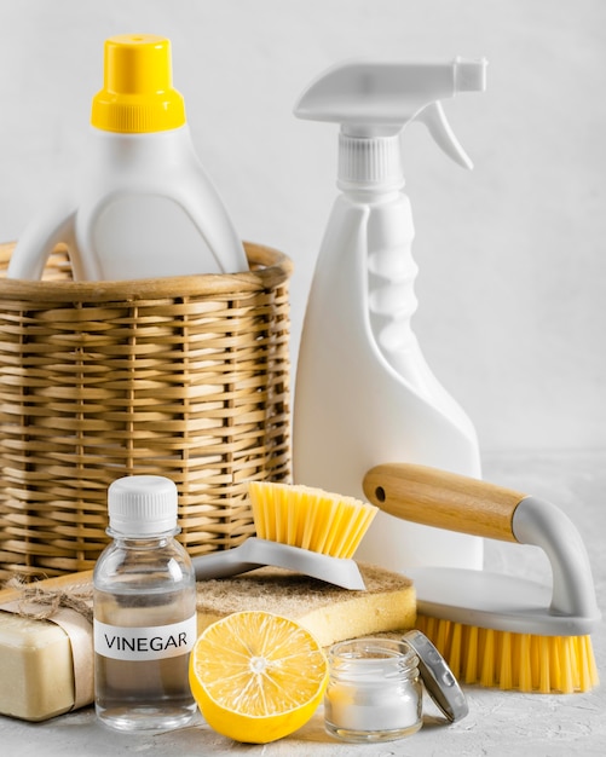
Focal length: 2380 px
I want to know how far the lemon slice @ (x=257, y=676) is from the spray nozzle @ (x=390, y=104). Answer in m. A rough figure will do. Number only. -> 0.3
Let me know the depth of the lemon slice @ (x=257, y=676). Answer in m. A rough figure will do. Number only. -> 1.1
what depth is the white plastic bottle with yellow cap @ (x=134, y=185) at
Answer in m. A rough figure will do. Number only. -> 1.2
